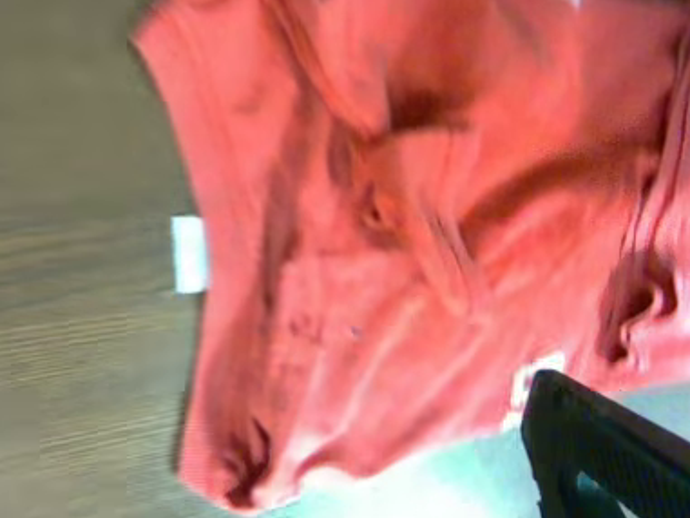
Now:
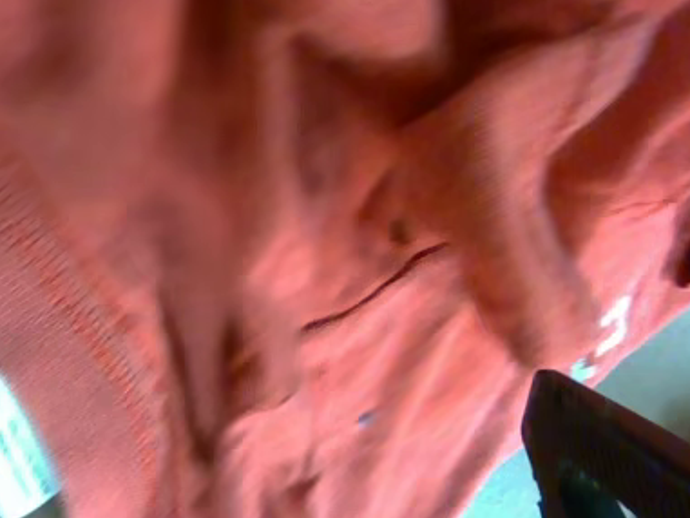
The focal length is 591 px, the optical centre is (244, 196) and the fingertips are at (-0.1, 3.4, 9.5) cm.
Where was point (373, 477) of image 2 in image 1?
[355, 372]
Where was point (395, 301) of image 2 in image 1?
[376, 262]
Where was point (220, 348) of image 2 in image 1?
[285, 241]
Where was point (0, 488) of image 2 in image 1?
[183, 270]
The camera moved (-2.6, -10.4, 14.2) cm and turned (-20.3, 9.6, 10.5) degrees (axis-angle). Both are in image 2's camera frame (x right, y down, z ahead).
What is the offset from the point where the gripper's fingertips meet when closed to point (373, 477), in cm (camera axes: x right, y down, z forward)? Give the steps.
Match in image 1: (355, 372)
Lens distortion: small
Corrected for the turn = (355, 372) rotated by (20.3, -9.6, -10.5) degrees = (262, 144)
Parallax in y = 144 - 477 = -333 px
Pixels from centre = 144 - 196 = -52 px
Depth = (focal length * move down - pixels from centre * move ahead) / parallax = (591 * (-10.4) - (-52) * 14.2) / (-333) = (-6146.4 - (-738.4)) / (-333) = -5408 / (-333) = 16.2 cm
Right of the camera = (x - centre x) * depth / focal length = (373 - 244) * 16.2 / 591 = 3.5 cm
Down from the camera = (y - centre y) * depth / focal length = (477 - 196) * 16.2 / 591 = 7.7 cm
From the fingertips = (right, down, depth) - fingertips = (3.5, 7.7, 16.2) - (-0.1, 3.4, 9.5) = (3.6, 4.3, 6.7) cm
If I closed now, would that point be between the fingertips? no
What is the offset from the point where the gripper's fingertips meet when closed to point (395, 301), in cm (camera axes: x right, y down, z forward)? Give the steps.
Match in image 1: (376, 262)
Lens distortion: small
Corrected for the turn = (376, 262) rotated by (20.3, -9.6, -10.5) degrees = (267, 35)
Parallax in y = 35 - 301 = -266 px
Pixels from centre = 35 - 196 = -161 px
Depth = (focal length * move down - pixels from centre * move ahead) / parallax = (591 * (-10.4) - (-161) * 14.2) / (-266) = (-6146.4 - (-2286.2)) / (-266) = -3860.2 / (-266) = 14.5 cm
Right of the camera = (x - centre x) * depth / focal length = (395 - 244) * 14.5 / 591 = 3.7 cm
Down from the camera = (y - centre y) * depth / focal length = (301 - 196) * 14.5 / 591 = 2.6 cm
From the fingertips = (right, down, depth) - fingertips = (3.7, 2.6, 14.5) - (-0.1, 3.4, 9.5) = (3.8, -0.8, 5.0) cm
If I closed now, would that point be between the fingertips? no
